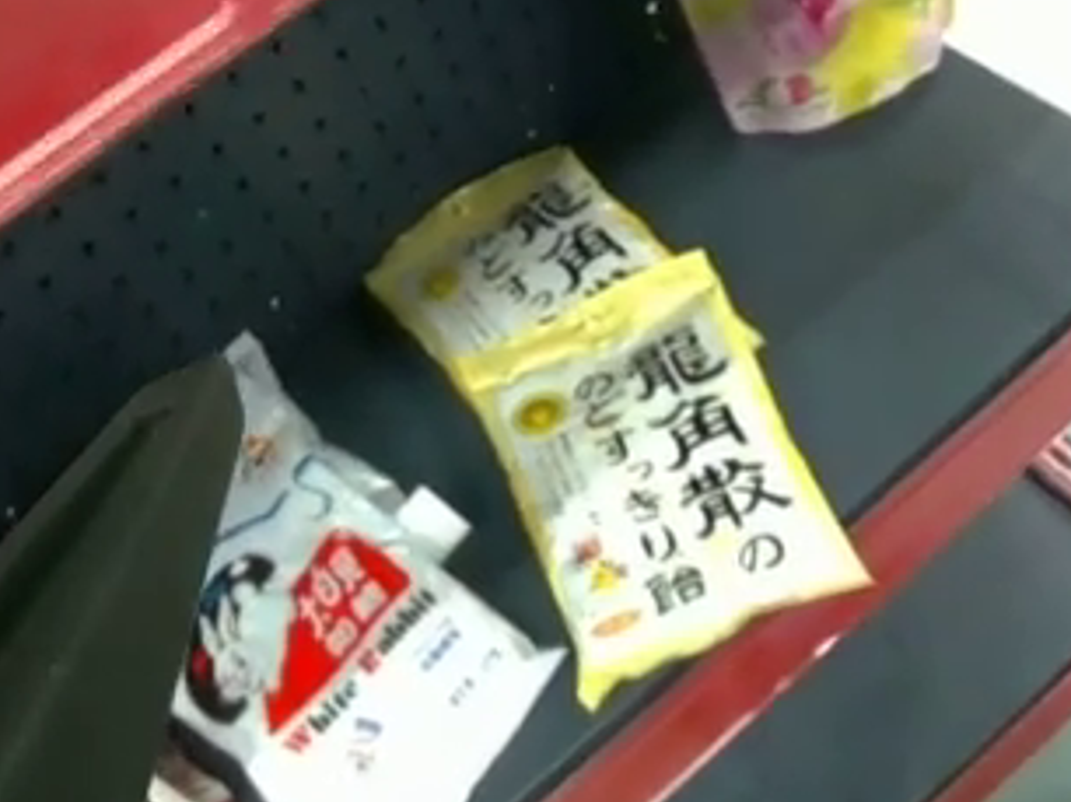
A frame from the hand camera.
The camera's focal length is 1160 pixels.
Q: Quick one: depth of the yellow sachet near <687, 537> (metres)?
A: I'd say 0.496 metres.
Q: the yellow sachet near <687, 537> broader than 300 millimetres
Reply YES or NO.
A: NO
